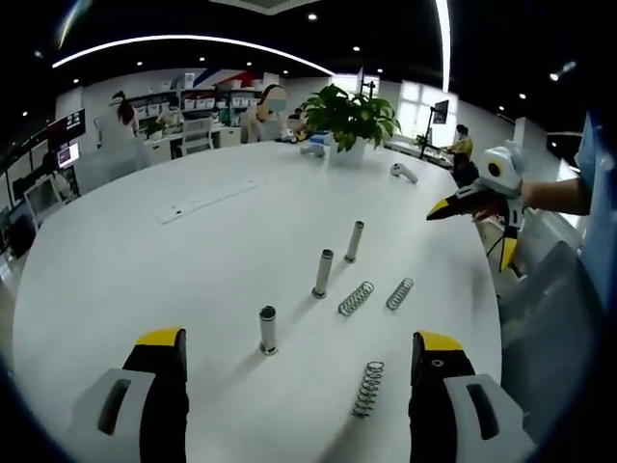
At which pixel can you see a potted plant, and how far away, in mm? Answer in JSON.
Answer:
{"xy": [353, 121], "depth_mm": 634}

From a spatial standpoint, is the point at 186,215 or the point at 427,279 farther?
the point at 186,215

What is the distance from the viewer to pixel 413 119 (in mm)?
3988

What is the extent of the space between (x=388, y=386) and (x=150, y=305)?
0.259 meters

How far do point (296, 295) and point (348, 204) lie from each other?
0.940 ft

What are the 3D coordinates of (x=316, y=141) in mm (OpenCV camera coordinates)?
(93, -664, 1263)

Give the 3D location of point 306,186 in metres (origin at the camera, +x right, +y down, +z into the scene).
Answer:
(0.008, -0.136, 0.512)

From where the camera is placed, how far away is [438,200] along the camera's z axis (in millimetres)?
571

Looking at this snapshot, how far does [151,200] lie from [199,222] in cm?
21.4

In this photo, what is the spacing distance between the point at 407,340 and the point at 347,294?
88 millimetres

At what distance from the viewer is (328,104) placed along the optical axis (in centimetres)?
63.2

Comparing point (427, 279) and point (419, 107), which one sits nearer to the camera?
point (427, 279)

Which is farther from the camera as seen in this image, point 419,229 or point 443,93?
point 443,93

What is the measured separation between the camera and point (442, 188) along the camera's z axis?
729 mm

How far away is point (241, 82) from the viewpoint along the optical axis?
4527 millimetres

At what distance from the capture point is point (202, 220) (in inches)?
13.24

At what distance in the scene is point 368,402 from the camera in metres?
0.120

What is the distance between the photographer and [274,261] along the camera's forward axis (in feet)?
0.866
